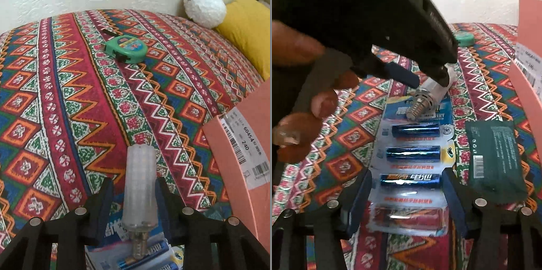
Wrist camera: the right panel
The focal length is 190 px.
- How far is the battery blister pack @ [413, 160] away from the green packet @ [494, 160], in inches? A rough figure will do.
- 3 inches.
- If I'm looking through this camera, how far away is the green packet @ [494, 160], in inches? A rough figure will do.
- 5 inches.
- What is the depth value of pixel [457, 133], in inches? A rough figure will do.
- 6 inches.
